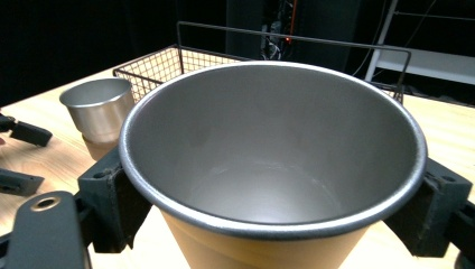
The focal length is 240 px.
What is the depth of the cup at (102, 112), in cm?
26.7
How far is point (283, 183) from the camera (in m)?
0.127
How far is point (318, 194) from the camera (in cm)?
11.3
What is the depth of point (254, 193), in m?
0.127
